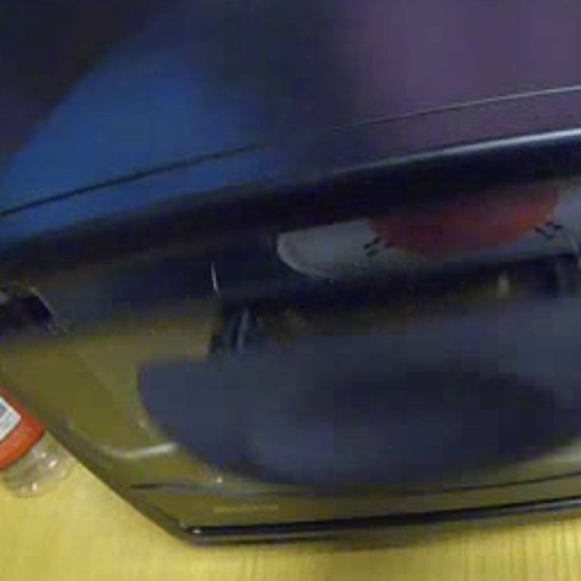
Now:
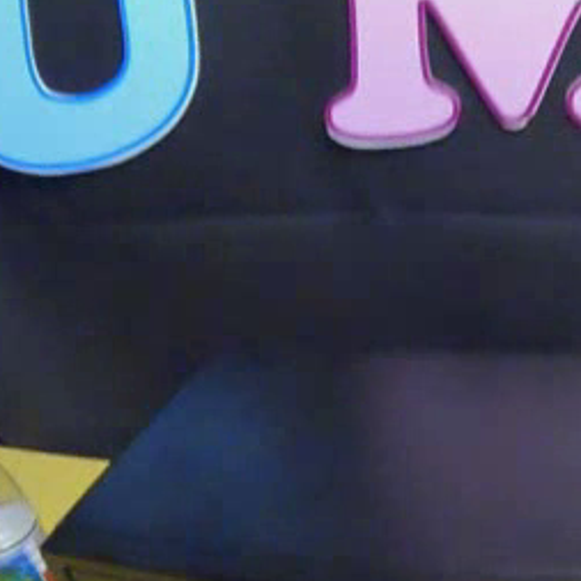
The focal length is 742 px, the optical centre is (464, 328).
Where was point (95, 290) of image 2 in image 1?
[3, 43]
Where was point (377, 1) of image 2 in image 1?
out of view
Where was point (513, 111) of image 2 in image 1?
out of view
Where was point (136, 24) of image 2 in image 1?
out of view
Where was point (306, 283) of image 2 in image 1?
out of view
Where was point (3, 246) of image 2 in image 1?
out of view
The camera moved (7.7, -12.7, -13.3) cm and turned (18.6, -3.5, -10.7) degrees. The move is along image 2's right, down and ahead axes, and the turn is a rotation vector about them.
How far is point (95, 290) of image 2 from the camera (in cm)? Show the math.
In image 1: (3, 43)
Lens distortion: too large to triangulate
Depth ~ 74.9 cm
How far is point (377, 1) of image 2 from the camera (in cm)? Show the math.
In image 1: out of view, so can't triangulate
Depth ~ 60.5 cm
